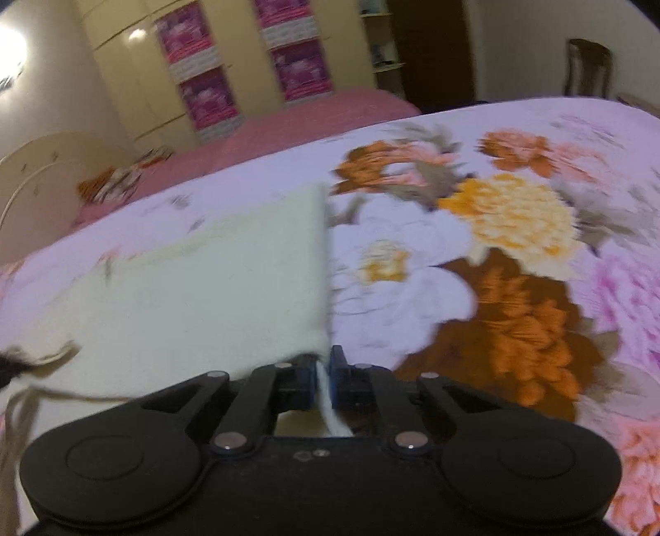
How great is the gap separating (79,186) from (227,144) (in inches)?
41.50

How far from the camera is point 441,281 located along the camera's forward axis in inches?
6.89

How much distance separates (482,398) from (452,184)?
0.697 ft

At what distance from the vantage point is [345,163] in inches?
12.46

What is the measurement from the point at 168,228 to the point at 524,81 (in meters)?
2.951

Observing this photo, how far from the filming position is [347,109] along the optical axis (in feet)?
4.576

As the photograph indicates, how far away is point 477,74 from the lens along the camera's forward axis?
2.339 m

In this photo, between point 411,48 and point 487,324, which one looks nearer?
point 487,324

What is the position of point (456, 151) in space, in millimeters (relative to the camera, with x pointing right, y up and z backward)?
(136, 134, -278)

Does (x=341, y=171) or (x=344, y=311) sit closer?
(x=344, y=311)

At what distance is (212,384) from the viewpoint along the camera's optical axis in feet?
0.274

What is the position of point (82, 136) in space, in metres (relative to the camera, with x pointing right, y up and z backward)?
(-1.668, 0.995, -1.426)

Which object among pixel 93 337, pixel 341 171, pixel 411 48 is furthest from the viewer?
pixel 411 48

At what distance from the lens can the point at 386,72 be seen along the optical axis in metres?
2.263

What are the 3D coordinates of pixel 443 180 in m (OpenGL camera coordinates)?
(0.103, 0.089, -0.247)

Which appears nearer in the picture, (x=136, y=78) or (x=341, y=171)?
(x=341, y=171)

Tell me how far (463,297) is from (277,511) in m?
0.153

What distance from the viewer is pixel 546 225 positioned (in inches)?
7.10

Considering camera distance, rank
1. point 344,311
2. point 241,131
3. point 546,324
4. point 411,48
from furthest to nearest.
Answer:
point 411,48, point 241,131, point 344,311, point 546,324

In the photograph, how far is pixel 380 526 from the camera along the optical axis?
0.035 metres

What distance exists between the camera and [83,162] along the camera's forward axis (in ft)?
4.751

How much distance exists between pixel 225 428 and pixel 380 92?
1.989 m

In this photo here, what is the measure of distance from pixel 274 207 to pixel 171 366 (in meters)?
0.170
